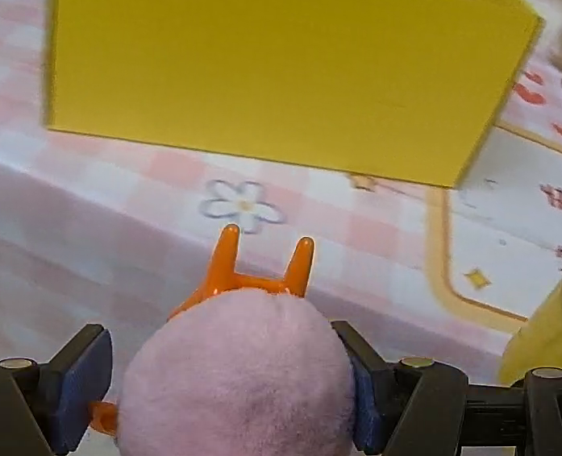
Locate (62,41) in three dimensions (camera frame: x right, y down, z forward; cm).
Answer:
(-10.1, -8.6, 25.7)

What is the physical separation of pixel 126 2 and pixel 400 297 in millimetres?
184

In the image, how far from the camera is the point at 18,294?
0.319 metres

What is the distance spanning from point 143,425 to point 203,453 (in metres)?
0.015

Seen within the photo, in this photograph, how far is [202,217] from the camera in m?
0.281

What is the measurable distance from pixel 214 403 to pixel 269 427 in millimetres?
12

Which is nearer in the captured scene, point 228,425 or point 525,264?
point 228,425

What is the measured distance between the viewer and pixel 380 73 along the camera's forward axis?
11.35 inches

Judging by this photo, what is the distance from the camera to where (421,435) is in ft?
0.266

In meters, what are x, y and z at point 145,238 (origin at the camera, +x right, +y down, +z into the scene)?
(-0.062, 0.005, 0.273)

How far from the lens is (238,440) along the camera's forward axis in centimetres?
11.0

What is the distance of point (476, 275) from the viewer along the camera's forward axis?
30.6cm

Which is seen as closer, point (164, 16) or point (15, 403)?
point (15, 403)

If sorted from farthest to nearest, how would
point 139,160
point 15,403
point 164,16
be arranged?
point 139,160, point 164,16, point 15,403

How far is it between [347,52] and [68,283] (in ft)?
0.601

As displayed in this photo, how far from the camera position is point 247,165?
12.46 inches

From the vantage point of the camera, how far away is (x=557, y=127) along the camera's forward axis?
1.526ft

